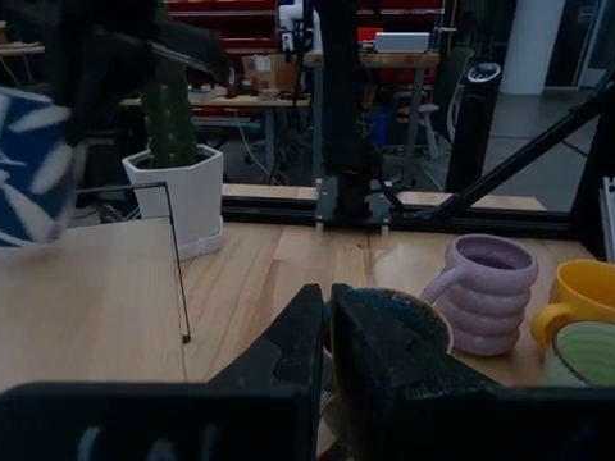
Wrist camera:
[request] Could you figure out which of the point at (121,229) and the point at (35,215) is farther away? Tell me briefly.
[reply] The more distant is the point at (121,229).
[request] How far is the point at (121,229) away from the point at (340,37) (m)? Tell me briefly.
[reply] Close to 0.374 meters.
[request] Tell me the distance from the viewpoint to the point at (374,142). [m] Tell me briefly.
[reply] Its depth is about 0.650 meters.
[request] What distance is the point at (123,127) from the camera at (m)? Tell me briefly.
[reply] Close to 2.828 meters.
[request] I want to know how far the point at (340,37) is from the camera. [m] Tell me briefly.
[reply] Roughly 0.545 meters.
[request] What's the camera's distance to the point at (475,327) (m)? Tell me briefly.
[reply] Approximately 0.410 meters.
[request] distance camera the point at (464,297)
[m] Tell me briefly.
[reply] Roughly 0.404 meters.
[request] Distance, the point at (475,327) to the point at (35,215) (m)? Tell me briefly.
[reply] I'd say 0.394 meters.
